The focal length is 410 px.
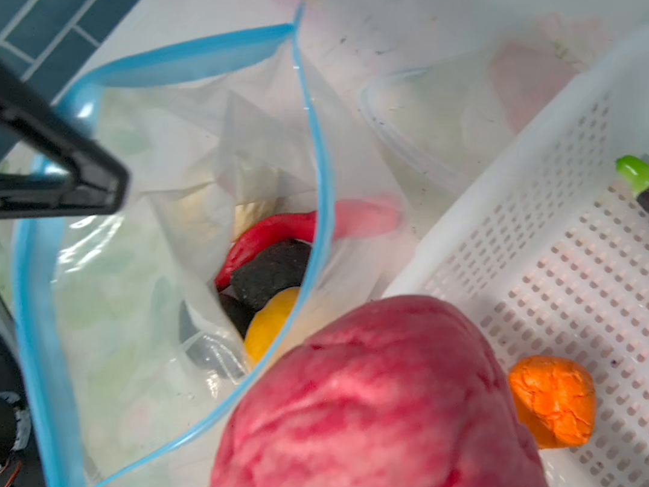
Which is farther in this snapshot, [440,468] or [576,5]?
[576,5]

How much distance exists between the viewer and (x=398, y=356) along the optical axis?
0.07m

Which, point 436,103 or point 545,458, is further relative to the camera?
point 436,103

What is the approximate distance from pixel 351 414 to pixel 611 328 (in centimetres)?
31.2

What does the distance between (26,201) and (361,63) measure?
0.34 m

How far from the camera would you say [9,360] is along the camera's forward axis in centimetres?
48.3

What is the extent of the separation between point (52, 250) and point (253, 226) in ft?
0.64

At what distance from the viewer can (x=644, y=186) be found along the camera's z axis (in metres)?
0.27

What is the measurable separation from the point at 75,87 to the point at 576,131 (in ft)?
0.85

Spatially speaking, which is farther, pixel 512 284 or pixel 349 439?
pixel 512 284

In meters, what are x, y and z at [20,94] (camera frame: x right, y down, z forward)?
(-0.072, -0.033, 0.116)

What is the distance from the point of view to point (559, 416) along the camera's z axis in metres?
0.24

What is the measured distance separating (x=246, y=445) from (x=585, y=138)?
11.26 inches

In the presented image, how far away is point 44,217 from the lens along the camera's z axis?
0.476 ft

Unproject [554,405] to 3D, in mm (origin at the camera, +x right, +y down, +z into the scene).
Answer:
(151, 99, 241)

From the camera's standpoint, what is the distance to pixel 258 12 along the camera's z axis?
479 mm

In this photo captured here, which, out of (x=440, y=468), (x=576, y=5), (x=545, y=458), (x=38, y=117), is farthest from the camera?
(x=576, y=5)

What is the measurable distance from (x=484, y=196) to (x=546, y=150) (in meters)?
0.05

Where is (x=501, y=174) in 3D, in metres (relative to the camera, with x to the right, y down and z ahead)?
(0.110, -0.039, 0.240)

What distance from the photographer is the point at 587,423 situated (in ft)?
0.76

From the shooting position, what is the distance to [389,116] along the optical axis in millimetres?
391

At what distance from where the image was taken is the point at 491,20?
1.229 ft

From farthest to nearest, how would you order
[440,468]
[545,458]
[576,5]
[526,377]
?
[576,5], [545,458], [526,377], [440,468]
